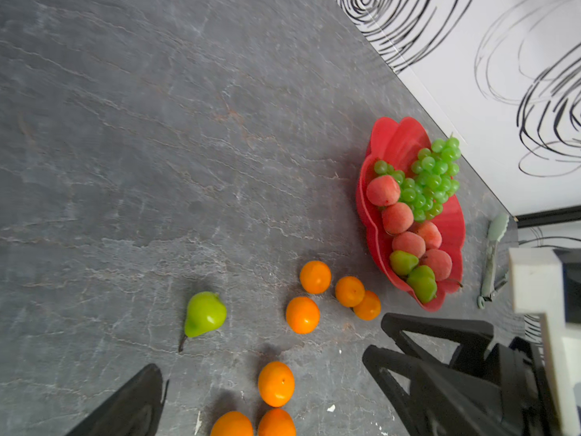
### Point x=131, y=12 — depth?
23 centimetres.

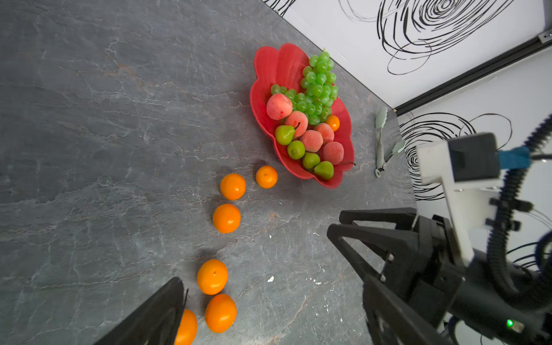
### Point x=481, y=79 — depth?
64 centimetres.

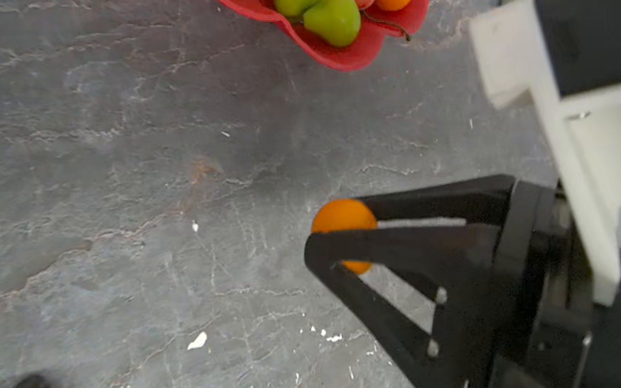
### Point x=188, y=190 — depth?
26 centimetres.

